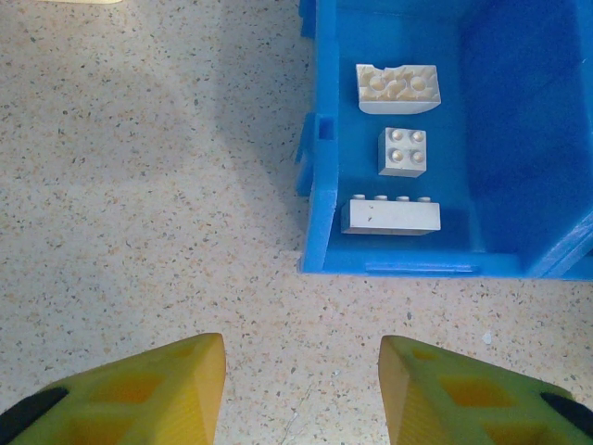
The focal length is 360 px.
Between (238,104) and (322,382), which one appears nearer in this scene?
(322,382)

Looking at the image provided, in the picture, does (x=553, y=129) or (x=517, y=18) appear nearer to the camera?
(x=553, y=129)

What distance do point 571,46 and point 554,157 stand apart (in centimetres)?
6.1

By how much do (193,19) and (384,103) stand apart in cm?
17.3

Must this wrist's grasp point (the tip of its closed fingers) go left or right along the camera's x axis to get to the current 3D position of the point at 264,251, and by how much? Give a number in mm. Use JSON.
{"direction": "left", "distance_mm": 25}

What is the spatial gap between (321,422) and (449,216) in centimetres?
18.1

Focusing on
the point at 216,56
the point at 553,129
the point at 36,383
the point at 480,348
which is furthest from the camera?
the point at 216,56

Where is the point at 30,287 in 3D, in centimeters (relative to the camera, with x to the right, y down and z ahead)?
(-18.8, 4.6, 25.2)

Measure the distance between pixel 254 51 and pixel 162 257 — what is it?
181 millimetres

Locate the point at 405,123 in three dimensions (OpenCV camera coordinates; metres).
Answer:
(0.089, -0.080, 0.293)

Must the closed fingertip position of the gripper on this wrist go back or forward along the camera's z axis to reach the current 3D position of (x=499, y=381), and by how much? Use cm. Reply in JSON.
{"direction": "back", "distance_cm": 2.7}

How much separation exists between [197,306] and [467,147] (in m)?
0.24

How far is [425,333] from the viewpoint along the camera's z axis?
0.27 metres

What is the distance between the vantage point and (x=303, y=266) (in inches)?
8.27

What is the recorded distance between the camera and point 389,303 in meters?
0.27

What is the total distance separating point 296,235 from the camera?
274mm

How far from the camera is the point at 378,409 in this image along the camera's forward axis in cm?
25.8

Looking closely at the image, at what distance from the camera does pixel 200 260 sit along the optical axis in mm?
265

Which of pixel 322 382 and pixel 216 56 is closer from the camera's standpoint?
pixel 322 382

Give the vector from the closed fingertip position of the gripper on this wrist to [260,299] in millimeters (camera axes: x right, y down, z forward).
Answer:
(-27, 23, 171)

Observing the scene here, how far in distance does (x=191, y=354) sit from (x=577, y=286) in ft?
1.07

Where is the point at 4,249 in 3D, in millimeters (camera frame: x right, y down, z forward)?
(-208, 20, 254)

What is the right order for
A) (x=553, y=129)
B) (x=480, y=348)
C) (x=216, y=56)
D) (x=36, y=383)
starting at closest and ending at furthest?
(x=553, y=129)
(x=36, y=383)
(x=480, y=348)
(x=216, y=56)

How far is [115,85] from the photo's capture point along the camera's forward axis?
11.09 inches

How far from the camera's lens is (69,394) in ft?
0.20

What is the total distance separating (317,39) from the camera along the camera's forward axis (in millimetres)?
180

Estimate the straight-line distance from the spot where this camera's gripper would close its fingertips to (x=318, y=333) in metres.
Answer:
0.18
